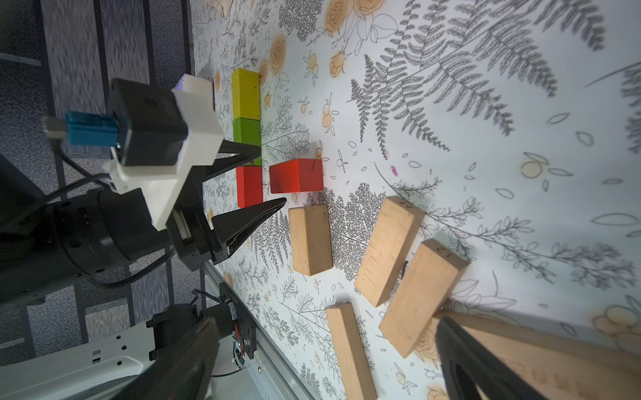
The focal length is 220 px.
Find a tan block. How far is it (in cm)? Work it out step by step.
Location: (399, 220)
Opposite edges: (368, 243), (404, 258)
Apparent size = √((404 − 368)² + (258 − 243)²) = 39 px
Physical size ≈ 2.6 cm
Distance from the camera = focal length × physical size ÷ apparent size = 220 × 2.6 ÷ 39 = 14.7 cm
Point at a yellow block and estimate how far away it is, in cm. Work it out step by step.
Location: (245, 79)
Opposite edges: (232, 94), (259, 93)
Apparent size = √((259 − 232)² + (94 − 93)²) = 27 px
Physical size ≈ 3.6 cm
Distance from the camera = focal length × physical size ÷ apparent size = 220 × 3.6 ÷ 27 = 29.3 cm
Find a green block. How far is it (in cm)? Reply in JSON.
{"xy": [245, 127], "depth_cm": 31.2}
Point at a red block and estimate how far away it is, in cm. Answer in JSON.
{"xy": [297, 175], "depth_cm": 20.8}
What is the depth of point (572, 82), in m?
0.09
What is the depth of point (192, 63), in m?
0.64
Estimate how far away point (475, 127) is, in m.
0.12
